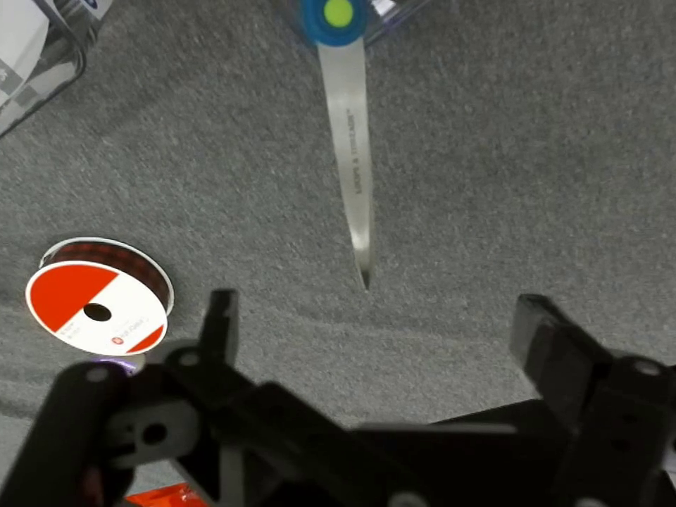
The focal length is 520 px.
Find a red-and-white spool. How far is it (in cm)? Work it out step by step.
Position in the image: (98, 293)
Opposite edges: (34, 273), (166, 317)
Apparent size = sqrt((166 - 34)^2 + (317 - 273)^2) = 139 px
True size: about 9.2 cm
Distance = focal length * true size / apparent size = 520 * 9.2 / 139 = 34.4 cm
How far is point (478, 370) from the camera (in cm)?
42.3
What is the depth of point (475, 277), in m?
0.354
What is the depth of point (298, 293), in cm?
37.7
